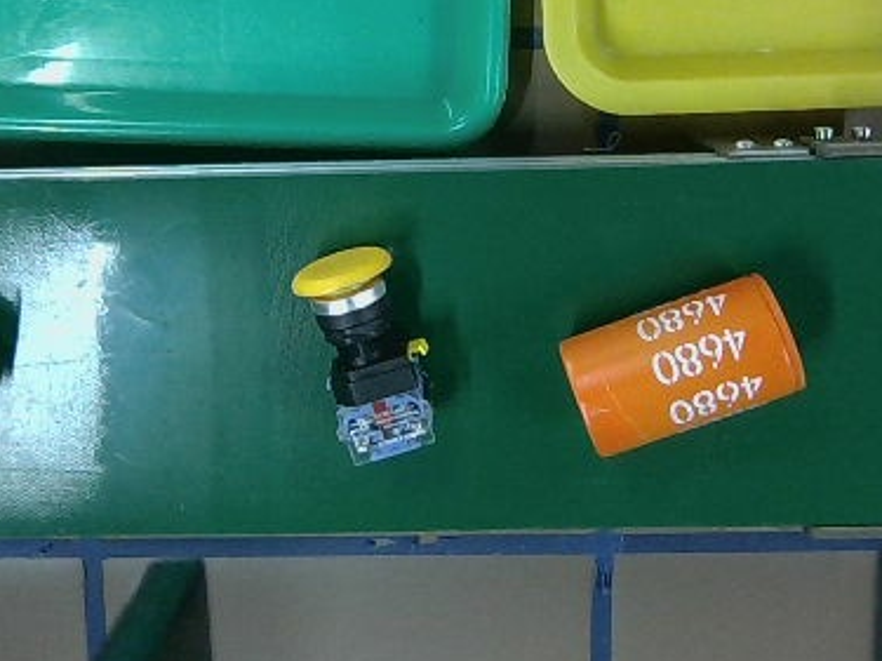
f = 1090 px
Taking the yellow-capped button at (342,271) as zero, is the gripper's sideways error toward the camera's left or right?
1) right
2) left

1

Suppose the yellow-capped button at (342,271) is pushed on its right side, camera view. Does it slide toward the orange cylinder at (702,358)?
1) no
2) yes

1

